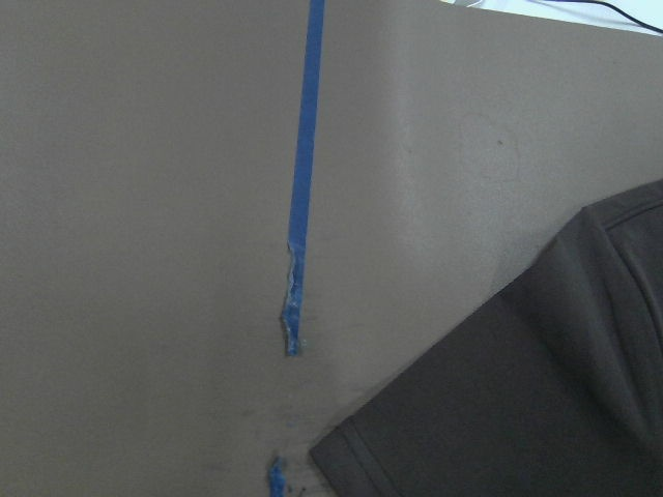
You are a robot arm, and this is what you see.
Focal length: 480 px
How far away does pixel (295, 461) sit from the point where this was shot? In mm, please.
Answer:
Pixel (295, 461) sits about 206 millimeters away.
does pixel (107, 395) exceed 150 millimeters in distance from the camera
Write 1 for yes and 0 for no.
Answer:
1
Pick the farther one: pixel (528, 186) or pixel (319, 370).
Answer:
Pixel (528, 186) is the farther one.
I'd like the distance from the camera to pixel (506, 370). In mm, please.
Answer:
The depth is 234 millimeters.
